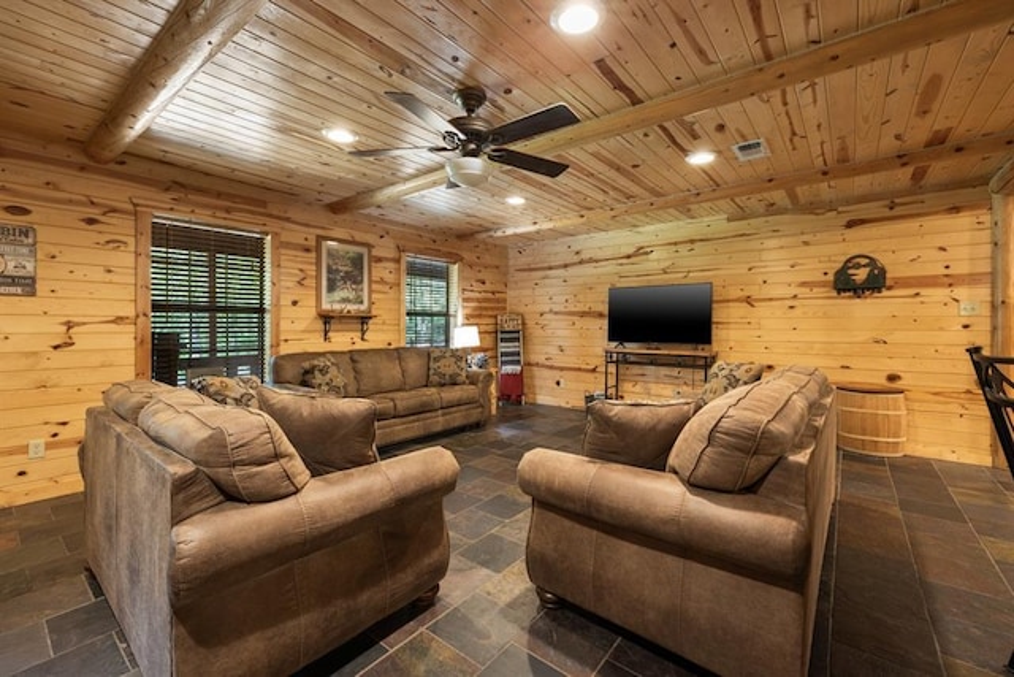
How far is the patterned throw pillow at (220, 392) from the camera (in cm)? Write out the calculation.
Opposite edges: (188, 385), (257, 394)
True size ≈ 39.6 cm
Size in the image = √((257 - 188)² + (394 - 385)²) = 70 px
Focal length ≈ 450 px
Distance = focal length × true size / size in the image = 450 × 39.6 / 70 = 254.6 cm
